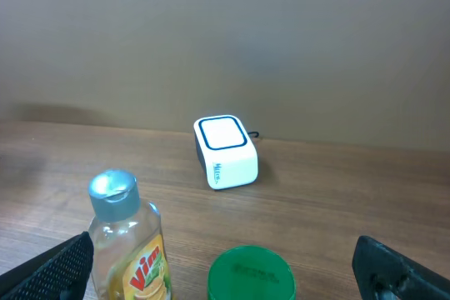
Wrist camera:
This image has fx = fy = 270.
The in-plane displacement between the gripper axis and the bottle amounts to 0.067 m to the left and 0.090 m down.
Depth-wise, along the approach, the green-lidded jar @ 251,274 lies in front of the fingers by 0.075 m.
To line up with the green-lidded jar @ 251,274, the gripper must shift right.
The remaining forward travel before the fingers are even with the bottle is 0.066 m.
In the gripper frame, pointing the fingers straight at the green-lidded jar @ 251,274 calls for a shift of 0.021 m to the right and 0.100 m down.
